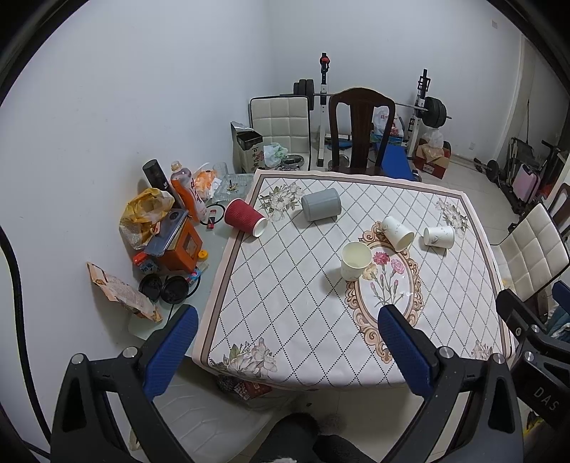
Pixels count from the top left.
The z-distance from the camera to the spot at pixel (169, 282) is 0.566 m.
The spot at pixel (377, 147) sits 1.803 m from the camera.
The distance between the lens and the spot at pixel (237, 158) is 1.243 m.
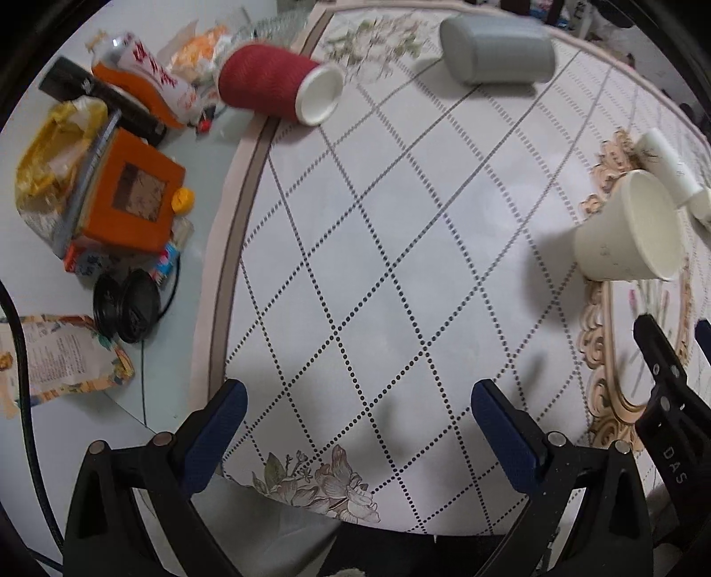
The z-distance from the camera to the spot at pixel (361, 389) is 0.201 m.
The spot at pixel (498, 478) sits 0.172 m from the camera.
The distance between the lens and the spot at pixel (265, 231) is 0.228 m.
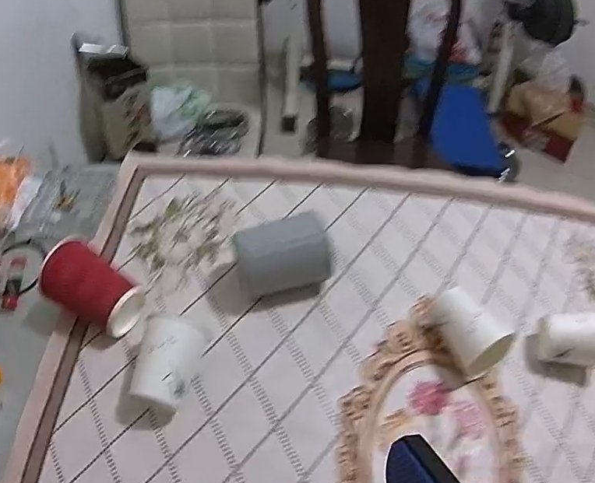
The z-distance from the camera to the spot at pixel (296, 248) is 0.538 m.
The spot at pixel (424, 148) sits 1.421 m from the camera.
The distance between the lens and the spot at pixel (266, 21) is 2.156 m.
